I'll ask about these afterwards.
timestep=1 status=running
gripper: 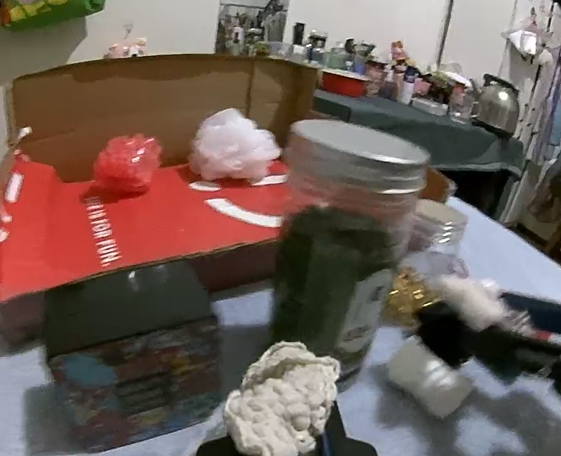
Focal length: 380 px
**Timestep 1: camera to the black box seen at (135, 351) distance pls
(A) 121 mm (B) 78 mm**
A

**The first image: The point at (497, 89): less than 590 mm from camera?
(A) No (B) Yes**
A

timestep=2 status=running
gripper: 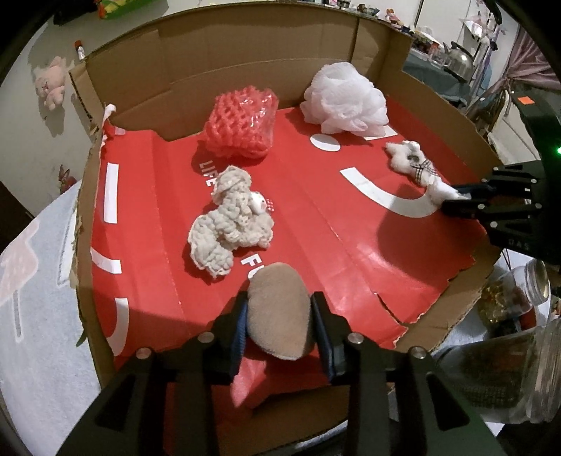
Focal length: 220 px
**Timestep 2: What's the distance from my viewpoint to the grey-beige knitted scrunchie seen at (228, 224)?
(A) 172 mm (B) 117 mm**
B

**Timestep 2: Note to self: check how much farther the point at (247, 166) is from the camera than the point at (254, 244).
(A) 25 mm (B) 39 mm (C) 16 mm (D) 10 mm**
B

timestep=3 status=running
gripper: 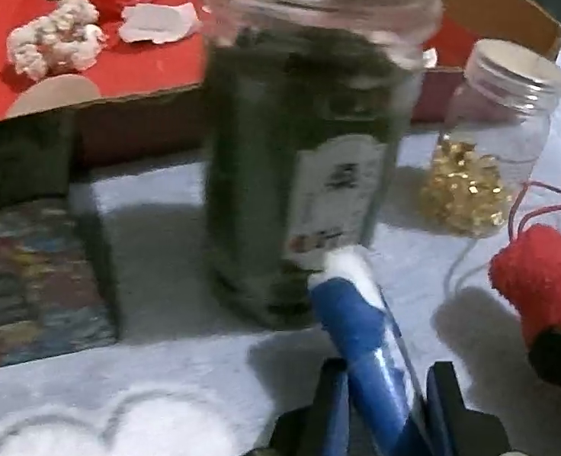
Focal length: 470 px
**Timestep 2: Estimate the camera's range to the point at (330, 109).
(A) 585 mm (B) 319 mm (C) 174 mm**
C

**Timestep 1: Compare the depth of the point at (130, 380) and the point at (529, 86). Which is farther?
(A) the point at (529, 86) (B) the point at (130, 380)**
A

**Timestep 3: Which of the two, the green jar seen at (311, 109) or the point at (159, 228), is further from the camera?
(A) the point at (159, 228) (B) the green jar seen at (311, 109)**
A

